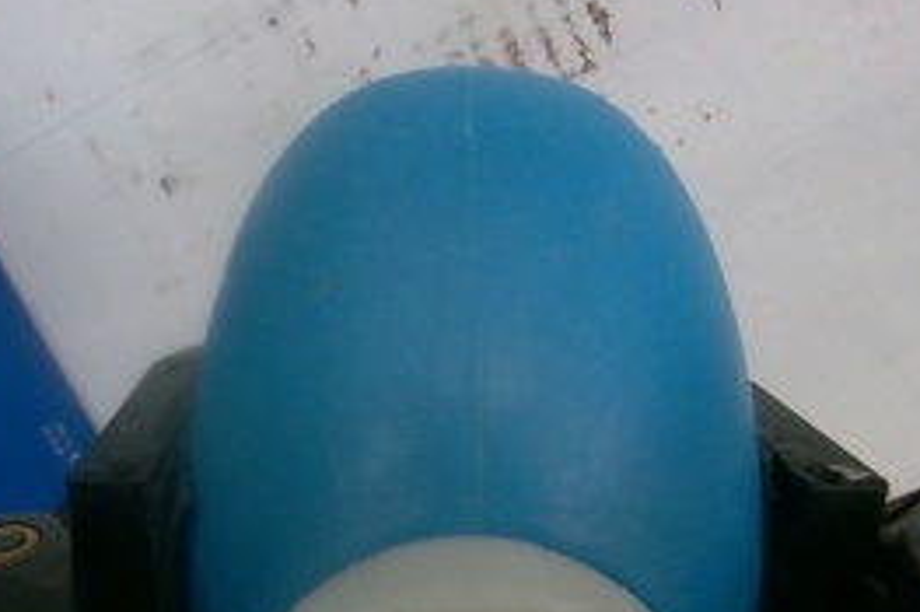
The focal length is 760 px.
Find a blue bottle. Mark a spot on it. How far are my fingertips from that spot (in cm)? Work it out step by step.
Where the fingertips would meet: pixel (422, 397), depth ≈ 11.4 cm
Blue bottle: pixel (477, 382), depth ≈ 7.0 cm
Forward = object depth − fingertip depth = 7.0 − 11.4 = -4.4 cm
Right of the fingertips ≈ 0.2 cm
Down from the fingertips ≈ -0.4 cm
Distance = √(forward² + right² + down²) = √((-4.4)² + 0.2² + (-0.4)²) = 4.4 cm
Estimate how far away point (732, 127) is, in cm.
29.7
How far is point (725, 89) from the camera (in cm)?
29.4
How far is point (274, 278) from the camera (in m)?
0.08
